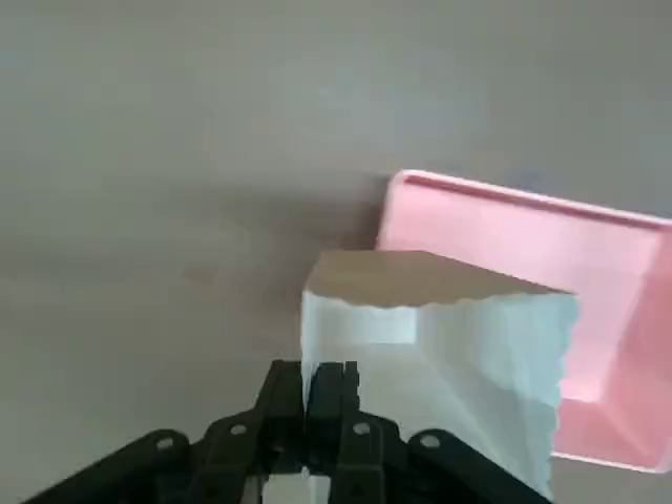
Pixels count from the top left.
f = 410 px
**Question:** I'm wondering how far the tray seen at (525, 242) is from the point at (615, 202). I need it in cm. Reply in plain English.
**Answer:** The direct distance between the point at (615, 202) and the tray seen at (525, 242) works out to 10.3cm.

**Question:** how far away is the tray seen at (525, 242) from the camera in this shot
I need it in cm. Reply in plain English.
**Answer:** The estimated depth of the tray seen at (525, 242) from the camera is 44.0cm.

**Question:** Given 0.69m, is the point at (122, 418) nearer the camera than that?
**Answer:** Yes

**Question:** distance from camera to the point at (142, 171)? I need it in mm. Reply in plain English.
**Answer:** The camera is separated from the point at (142, 171) by 426mm.

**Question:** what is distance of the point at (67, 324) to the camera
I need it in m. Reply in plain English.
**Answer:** The point at (67, 324) appears at a camera distance of 0.468m.

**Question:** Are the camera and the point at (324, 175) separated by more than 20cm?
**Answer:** Yes

